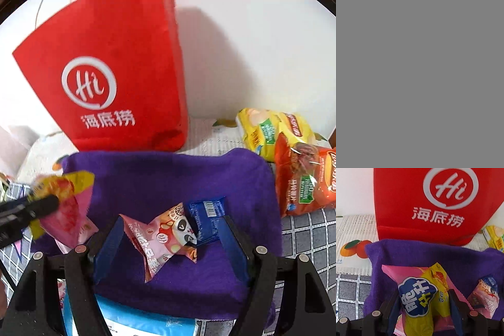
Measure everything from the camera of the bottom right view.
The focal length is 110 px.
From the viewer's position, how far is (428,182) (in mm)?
139

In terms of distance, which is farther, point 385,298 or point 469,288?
point 469,288

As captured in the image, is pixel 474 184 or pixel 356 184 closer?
pixel 474 184

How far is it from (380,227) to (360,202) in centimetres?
13.1

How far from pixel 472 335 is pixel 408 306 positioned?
6.0cm

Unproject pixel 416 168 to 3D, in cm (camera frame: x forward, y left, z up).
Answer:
(12.0, 0.6, 11.0)

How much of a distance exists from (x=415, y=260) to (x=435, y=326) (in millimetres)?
138

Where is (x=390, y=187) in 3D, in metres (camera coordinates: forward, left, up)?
(0.144, 0.043, 0.095)

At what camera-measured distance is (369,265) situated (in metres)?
0.21

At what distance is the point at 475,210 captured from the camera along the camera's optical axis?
18.3cm

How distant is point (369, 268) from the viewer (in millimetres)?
210

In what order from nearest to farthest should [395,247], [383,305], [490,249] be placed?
[383,305]
[395,247]
[490,249]

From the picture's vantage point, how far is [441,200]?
0.548 ft

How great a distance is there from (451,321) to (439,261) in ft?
0.48

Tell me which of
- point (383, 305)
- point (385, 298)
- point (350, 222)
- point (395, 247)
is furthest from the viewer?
point (350, 222)

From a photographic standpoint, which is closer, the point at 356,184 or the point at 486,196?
the point at 486,196

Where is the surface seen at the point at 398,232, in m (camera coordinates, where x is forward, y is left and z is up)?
(0.227, 0.043, 0.039)

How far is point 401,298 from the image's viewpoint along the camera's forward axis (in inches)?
3.82

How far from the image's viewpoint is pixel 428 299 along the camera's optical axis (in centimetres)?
9.6

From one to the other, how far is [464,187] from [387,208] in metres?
0.13

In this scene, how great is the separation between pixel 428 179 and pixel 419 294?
14.4cm

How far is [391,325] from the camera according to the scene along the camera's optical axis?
72 mm

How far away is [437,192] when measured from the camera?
155 millimetres
